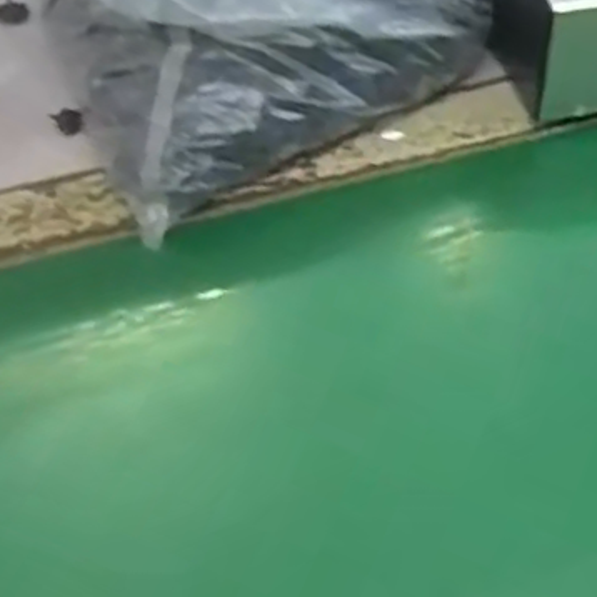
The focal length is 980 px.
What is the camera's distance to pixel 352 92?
19.97 inches

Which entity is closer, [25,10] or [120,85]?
[120,85]

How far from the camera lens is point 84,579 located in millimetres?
678

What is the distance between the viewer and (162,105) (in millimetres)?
489

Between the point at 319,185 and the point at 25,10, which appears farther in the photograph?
the point at 25,10

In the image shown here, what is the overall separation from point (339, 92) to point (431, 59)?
0.057 meters

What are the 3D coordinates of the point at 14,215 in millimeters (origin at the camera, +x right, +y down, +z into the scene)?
(-142, -43, 516)

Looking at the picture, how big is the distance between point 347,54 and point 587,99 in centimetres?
13.4

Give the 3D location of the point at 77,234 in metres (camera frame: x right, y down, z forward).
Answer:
(-0.108, -0.033, 0.504)

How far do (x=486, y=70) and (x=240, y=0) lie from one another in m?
0.177

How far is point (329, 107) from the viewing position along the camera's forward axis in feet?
1.660

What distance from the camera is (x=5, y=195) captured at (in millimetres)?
523

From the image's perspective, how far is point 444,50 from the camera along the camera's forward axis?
0.517 m

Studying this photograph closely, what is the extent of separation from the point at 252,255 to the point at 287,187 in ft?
0.130

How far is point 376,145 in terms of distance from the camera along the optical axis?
530 mm

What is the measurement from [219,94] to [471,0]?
6.04 inches

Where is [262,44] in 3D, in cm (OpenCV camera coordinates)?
(-1.8, -12.9, 49.6)

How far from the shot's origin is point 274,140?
49.9 centimetres

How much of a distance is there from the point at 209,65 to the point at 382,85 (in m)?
0.091

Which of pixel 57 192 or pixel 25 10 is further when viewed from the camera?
pixel 25 10

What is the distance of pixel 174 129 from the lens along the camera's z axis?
1.592 feet
